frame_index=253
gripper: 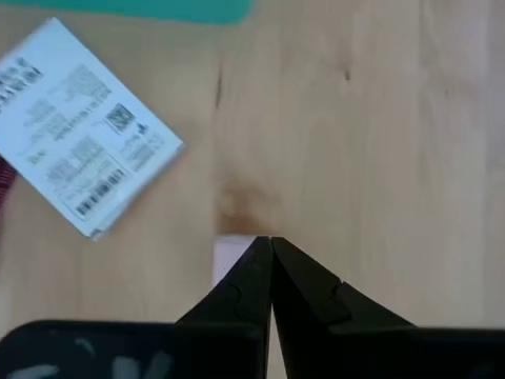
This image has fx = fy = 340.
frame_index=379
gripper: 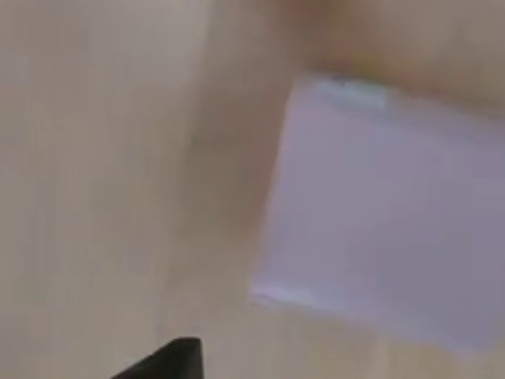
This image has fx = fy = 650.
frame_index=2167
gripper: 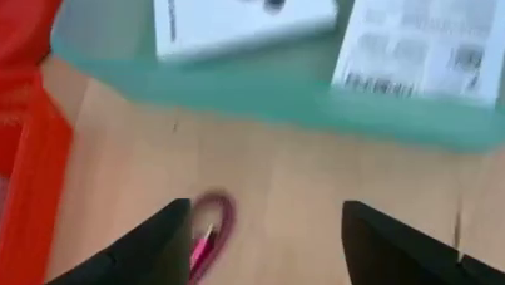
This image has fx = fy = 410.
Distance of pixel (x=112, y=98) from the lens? 272mm
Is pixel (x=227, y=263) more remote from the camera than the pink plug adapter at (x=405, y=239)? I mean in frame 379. yes
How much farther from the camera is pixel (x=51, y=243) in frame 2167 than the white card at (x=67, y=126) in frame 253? 39mm
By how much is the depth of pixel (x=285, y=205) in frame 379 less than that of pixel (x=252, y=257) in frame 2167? 126mm
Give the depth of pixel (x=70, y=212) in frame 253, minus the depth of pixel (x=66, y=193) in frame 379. 62mm
